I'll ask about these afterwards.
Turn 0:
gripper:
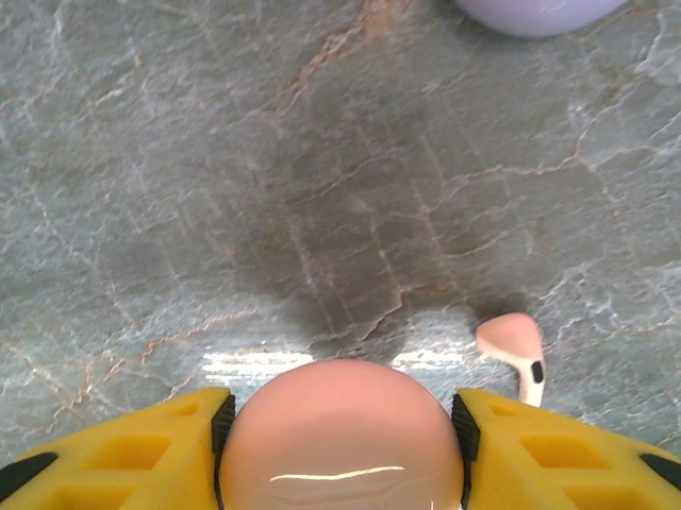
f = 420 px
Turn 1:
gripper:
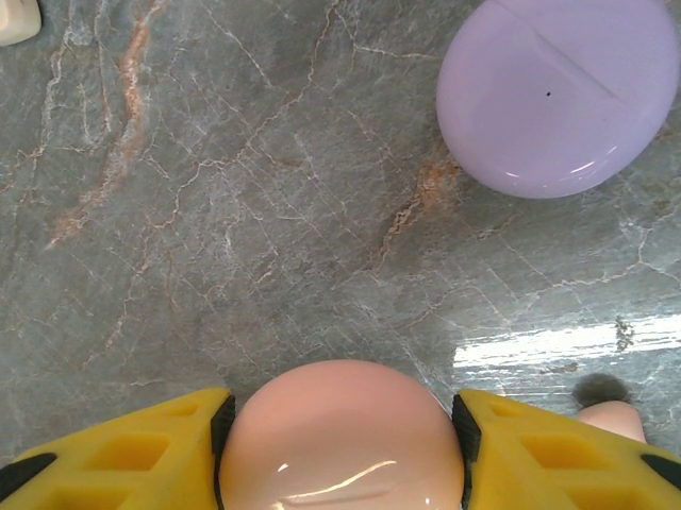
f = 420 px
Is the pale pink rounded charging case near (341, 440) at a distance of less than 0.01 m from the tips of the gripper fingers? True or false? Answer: false
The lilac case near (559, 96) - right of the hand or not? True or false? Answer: true
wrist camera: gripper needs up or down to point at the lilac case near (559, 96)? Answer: Head up to aim at the lilac case near (559, 96).
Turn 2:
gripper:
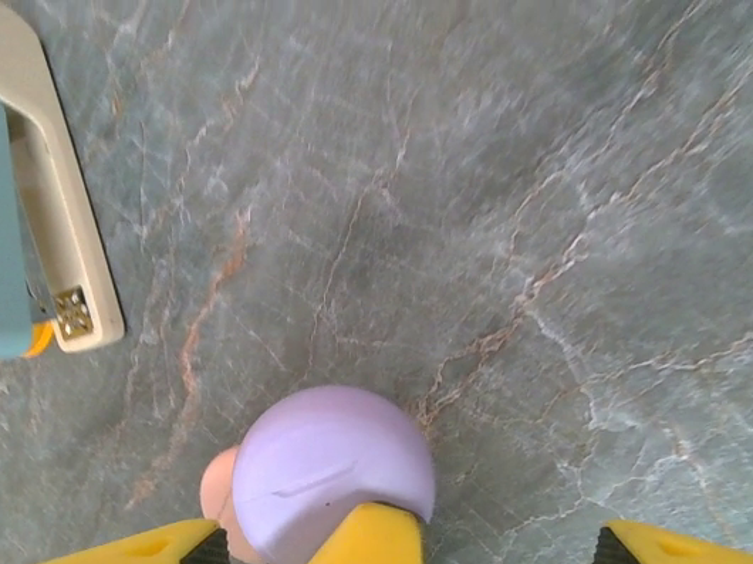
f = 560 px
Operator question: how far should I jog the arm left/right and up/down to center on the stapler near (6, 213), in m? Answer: It needs 0.164 m left and 0.019 m up.
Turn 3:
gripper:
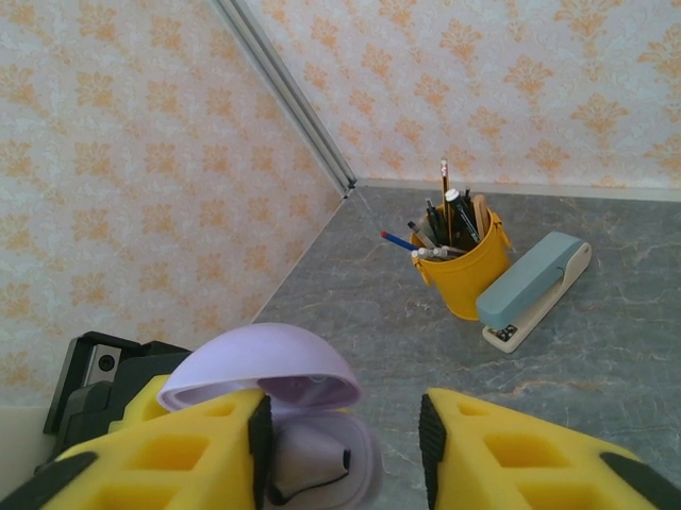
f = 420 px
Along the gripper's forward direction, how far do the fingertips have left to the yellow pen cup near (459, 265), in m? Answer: Something like 0.315 m.
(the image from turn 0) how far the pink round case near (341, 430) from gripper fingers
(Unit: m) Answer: 0.021 m, roughly.
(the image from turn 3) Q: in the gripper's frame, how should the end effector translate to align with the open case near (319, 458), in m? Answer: The offset is 0.006 m left and 0.003 m down.
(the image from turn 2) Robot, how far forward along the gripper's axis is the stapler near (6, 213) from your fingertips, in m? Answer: Approximately 0.154 m.
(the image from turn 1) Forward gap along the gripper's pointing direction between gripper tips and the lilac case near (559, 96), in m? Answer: Looks like 0.025 m.
